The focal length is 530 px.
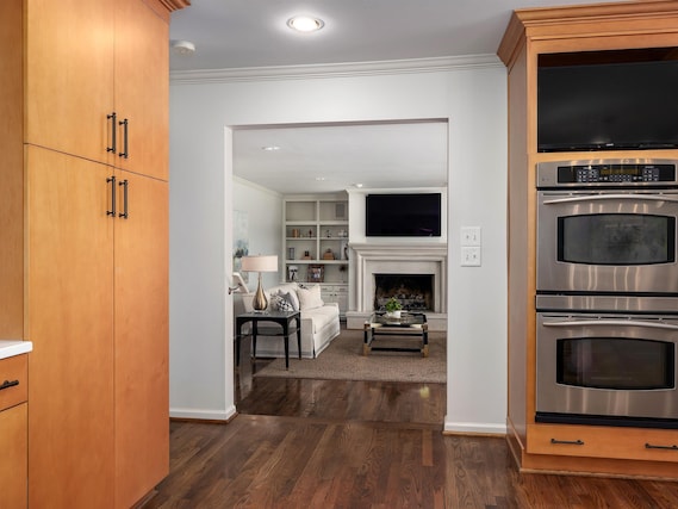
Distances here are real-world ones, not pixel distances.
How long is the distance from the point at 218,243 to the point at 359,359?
124 inches

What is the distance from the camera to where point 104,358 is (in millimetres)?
2097

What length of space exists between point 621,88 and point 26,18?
8.85 ft

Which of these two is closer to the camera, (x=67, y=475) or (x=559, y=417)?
(x=67, y=475)

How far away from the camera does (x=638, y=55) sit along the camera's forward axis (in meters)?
2.82

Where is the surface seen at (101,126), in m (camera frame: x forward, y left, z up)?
(2.06, 0.92, 0.49)

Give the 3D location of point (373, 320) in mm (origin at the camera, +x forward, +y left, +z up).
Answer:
(6957, -454, -860)

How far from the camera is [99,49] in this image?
2041mm

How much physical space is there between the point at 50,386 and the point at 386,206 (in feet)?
26.0

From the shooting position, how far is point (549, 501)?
2521 millimetres

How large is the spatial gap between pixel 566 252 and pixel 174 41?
2.51 metres

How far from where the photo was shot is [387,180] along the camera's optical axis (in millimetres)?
8424

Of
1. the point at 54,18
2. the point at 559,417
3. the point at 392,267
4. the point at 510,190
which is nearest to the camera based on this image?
the point at 54,18

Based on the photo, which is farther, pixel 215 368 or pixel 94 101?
pixel 215 368

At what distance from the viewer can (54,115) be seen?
179cm

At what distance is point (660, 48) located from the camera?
2.73 metres

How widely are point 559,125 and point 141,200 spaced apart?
2.15 m

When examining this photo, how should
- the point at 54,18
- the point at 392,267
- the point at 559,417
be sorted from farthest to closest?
the point at 392,267
the point at 559,417
the point at 54,18

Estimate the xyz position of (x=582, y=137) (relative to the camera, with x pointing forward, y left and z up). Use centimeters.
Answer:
(280, -129, 62)

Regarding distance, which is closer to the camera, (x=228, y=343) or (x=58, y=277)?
(x=58, y=277)

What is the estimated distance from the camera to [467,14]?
9.12 ft

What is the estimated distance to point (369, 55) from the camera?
11.0ft

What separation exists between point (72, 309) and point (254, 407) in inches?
103
